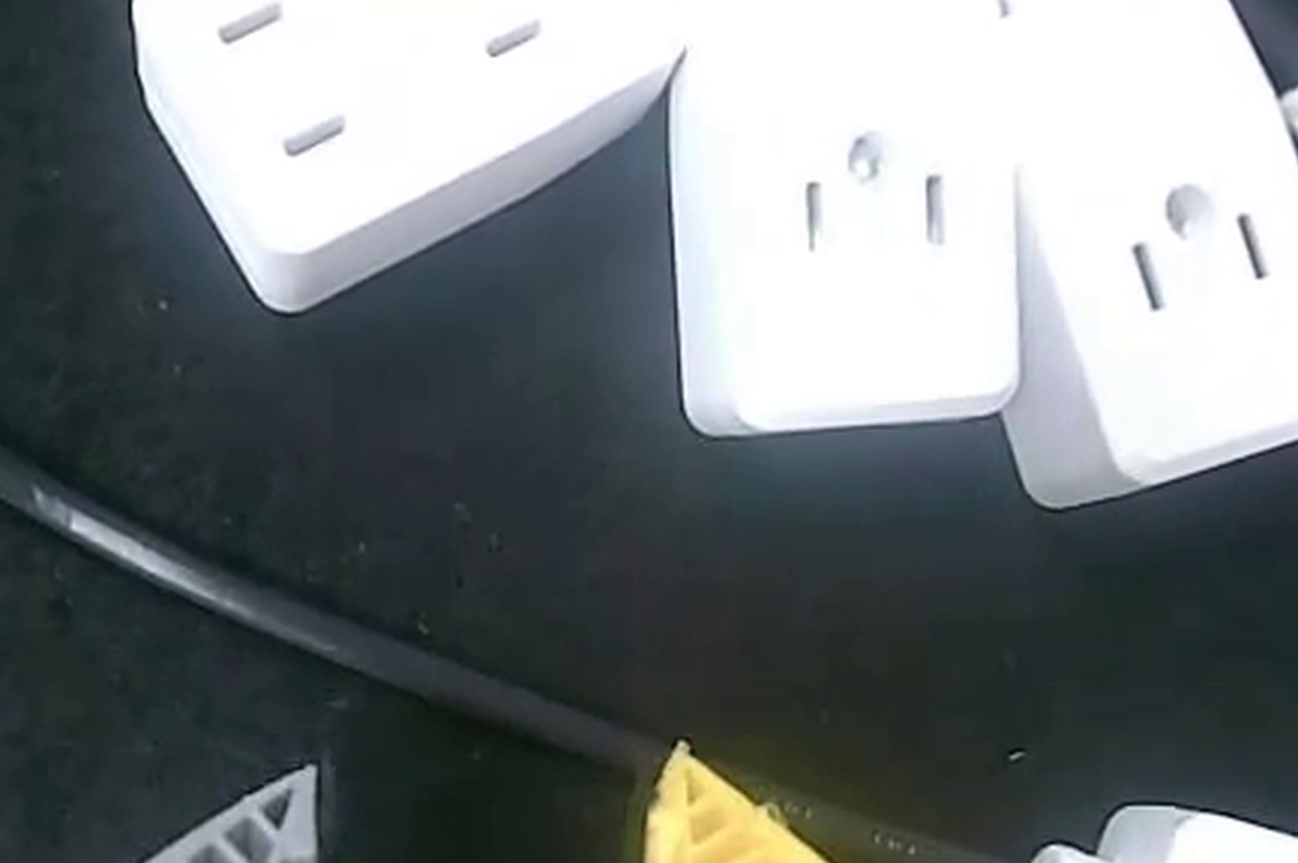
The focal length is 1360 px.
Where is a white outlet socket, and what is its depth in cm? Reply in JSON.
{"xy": [840, 145], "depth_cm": 12.8}
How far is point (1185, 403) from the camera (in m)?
0.132
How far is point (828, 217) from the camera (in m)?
0.128
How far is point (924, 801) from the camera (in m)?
0.147
